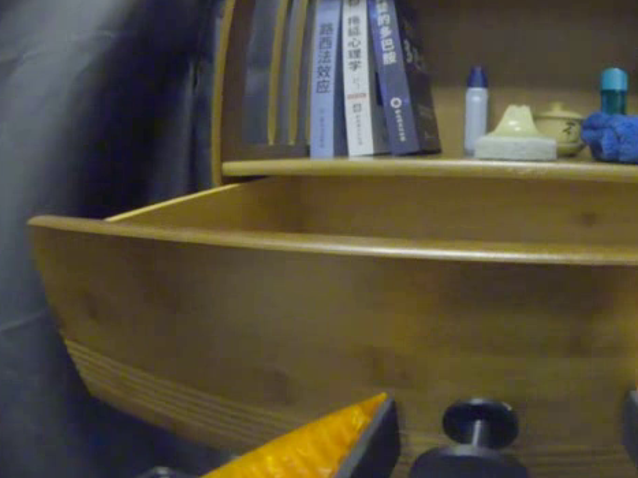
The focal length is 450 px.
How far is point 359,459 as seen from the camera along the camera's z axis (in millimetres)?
108

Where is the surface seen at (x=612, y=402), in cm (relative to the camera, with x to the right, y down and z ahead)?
(10.2, 7.3, 12.9)

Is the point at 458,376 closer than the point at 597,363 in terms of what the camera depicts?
No

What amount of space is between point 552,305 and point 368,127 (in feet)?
1.519

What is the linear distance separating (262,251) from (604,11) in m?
0.693

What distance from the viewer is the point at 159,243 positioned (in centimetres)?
20.1

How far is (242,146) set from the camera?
0.462 m

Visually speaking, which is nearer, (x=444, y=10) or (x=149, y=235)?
(x=149, y=235)

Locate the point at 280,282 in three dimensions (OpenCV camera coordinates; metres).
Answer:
(-0.016, 0.019, 0.174)

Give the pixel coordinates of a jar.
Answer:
(560, 129)

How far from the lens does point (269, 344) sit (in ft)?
0.613

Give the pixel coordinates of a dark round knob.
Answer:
(473, 463)

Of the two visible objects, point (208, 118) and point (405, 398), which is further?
point (208, 118)

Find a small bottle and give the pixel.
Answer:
(476,108)

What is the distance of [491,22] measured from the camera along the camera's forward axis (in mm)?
597

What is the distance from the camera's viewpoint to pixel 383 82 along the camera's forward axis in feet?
1.743

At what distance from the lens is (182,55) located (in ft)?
2.578

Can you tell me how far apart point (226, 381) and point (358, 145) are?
1.398ft

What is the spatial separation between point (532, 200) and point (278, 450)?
40.2 centimetres

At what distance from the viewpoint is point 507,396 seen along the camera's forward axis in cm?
14.6
